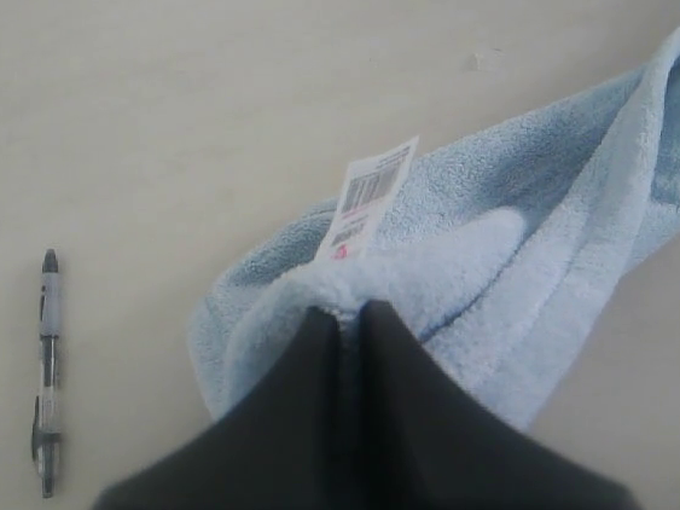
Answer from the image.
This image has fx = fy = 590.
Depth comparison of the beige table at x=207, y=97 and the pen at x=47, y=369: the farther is the beige table.
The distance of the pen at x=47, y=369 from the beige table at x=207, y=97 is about 7.9 inches.
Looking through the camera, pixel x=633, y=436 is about 12.3 inches away.
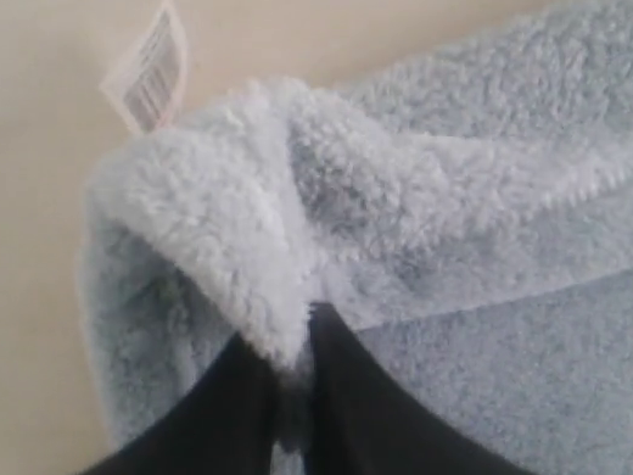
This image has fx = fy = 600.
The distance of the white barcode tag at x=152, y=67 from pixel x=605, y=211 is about 4.5 inches.
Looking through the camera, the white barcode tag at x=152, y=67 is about 5.7 inches away.
